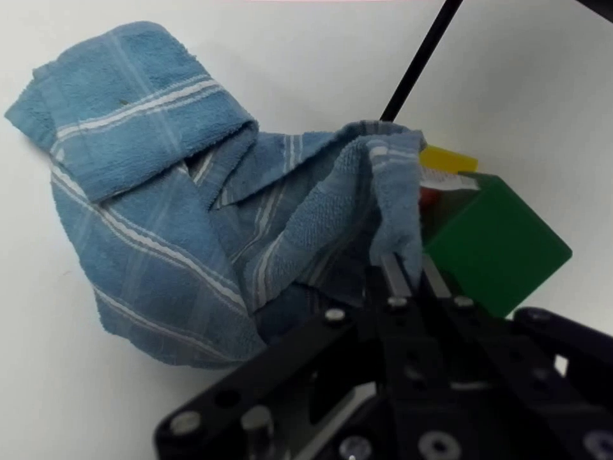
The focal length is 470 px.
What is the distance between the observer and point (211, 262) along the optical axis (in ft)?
0.961

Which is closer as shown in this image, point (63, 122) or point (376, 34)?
point (63, 122)

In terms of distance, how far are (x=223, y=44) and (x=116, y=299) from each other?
0.623ft

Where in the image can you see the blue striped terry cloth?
(140,271)

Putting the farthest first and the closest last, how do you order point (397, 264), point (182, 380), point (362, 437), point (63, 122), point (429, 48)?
1. point (182, 380)
2. point (429, 48)
3. point (63, 122)
4. point (397, 264)
5. point (362, 437)

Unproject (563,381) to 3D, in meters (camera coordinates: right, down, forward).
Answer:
(0.051, 0.030, 0.091)

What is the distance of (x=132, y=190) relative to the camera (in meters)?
0.296

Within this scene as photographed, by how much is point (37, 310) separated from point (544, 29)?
43.4 centimetres

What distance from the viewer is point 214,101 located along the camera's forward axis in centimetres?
29.9

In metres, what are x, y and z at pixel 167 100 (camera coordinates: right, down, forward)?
(-0.086, -0.080, 0.294)

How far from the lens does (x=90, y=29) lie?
0.336m

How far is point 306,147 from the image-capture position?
11.60 inches

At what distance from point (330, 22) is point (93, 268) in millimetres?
232

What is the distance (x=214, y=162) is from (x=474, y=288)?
18.4 cm

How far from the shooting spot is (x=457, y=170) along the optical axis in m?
0.315

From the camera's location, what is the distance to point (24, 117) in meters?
0.309

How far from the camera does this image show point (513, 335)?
0.369 ft

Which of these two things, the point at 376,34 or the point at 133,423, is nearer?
the point at 376,34
